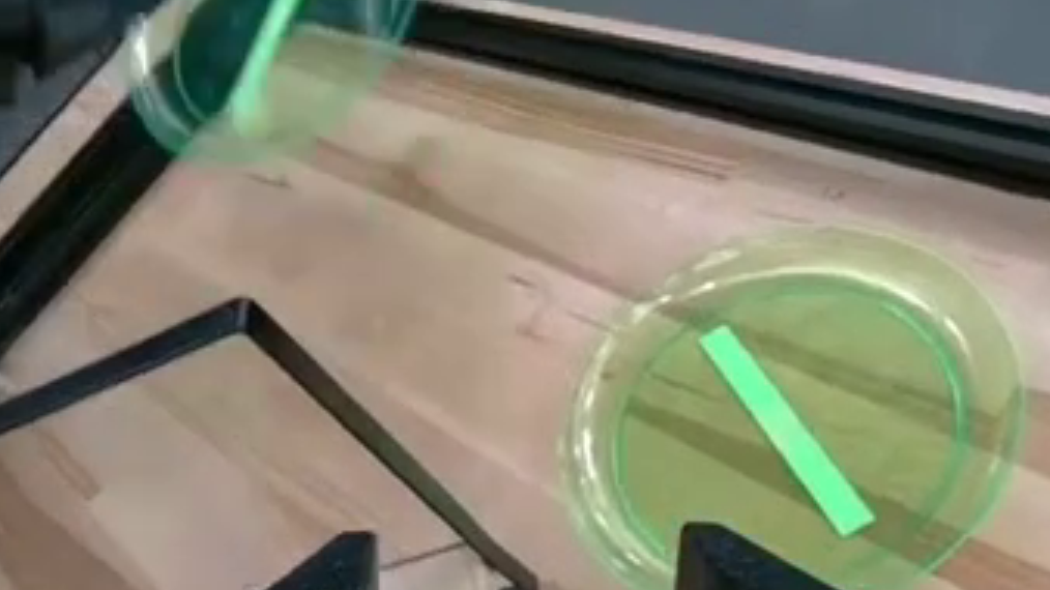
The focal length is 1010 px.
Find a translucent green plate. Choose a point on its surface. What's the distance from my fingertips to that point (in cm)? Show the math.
Where the fingertips would meet: pixel (535, 573), depth: about 10.9 cm
Translucent green plate: pixel (862, 321), depth: about 36.6 cm
Forward = object depth - fingertip depth = 36.6 - 10.9 = 25.7 cm
Right of the fingertips: about 14.4 cm
Down from the fingertips: about -4.8 cm
Total distance = sqrt(forward^2 + right^2 + down^2) = sqrt(25.7^2 + 14.4^2 + (-4.8)^2) = 29.8 cm
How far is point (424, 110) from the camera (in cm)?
56.3
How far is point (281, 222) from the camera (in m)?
0.573
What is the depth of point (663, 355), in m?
0.400
